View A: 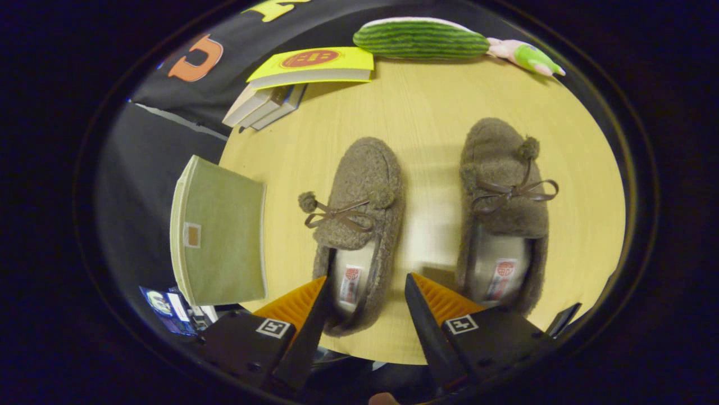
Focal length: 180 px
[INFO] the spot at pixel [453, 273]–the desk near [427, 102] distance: 275 mm.
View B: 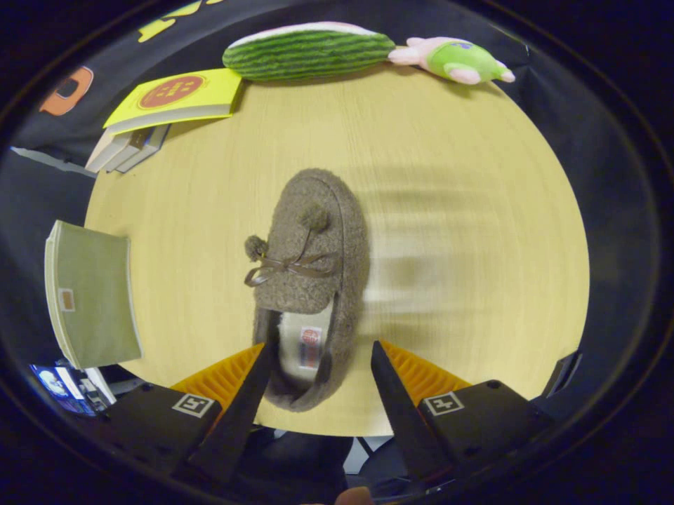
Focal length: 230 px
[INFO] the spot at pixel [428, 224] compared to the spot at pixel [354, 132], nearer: The spot at pixel [428, 224].
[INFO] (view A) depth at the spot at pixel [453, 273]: 163 mm.
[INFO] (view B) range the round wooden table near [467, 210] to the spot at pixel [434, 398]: 202 mm.
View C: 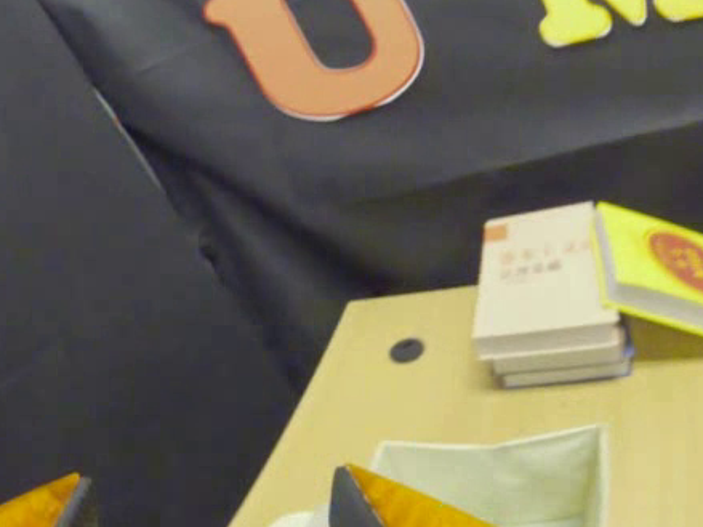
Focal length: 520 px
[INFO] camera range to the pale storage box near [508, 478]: 400 mm.
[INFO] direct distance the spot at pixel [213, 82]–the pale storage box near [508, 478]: 795 mm.
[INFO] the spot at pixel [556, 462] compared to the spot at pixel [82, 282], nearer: The spot at pixel [556, 462].
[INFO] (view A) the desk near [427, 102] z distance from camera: 226 mm.
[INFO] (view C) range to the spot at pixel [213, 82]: 817 mm.
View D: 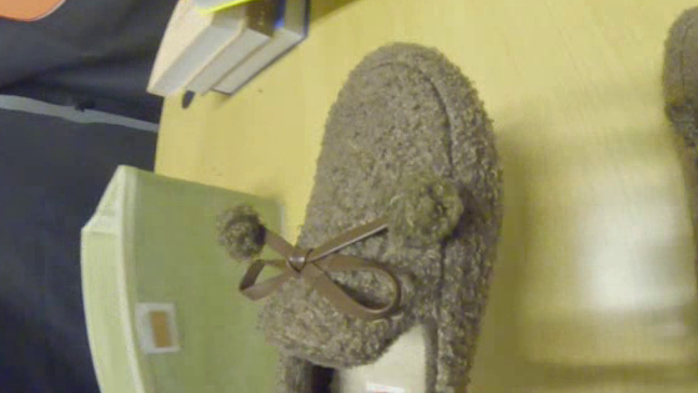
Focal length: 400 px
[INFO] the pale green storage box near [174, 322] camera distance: 271 mm.
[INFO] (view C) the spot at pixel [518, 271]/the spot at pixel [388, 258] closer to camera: The spot at pixel [518, 271].
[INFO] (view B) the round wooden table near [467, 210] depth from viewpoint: 201 mm.
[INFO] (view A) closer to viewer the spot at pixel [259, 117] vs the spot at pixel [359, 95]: The spot at pixel [359, 95].
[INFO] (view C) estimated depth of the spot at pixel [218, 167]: 909 mm.
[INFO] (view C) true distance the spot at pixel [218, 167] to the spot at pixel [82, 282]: 344 mm.
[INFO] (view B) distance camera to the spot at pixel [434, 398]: 68 mm.
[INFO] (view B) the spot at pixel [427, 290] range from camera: 197 mm.
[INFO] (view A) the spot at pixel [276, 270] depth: 276 mm.
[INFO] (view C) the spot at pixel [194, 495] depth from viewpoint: 962 mm.
